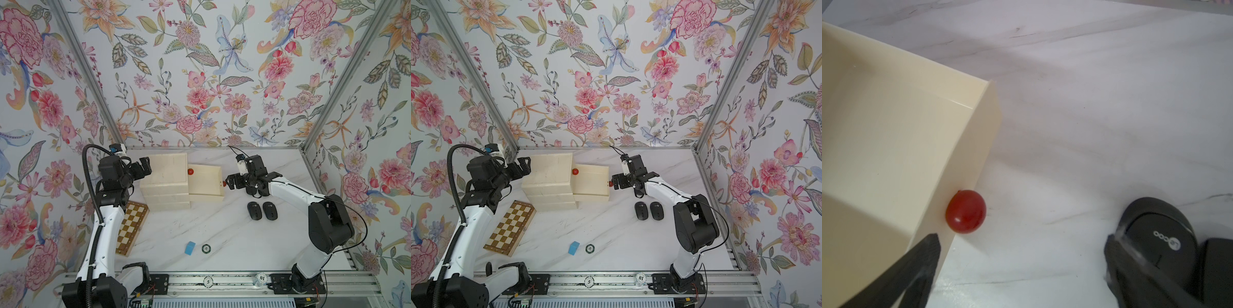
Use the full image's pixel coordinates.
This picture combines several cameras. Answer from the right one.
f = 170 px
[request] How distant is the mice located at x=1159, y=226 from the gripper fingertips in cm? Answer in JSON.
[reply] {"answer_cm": 13.9}
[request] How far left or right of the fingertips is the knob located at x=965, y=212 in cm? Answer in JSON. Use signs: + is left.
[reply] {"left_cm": 4.4}
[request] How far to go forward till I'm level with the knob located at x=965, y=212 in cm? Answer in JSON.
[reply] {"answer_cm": 3.5}
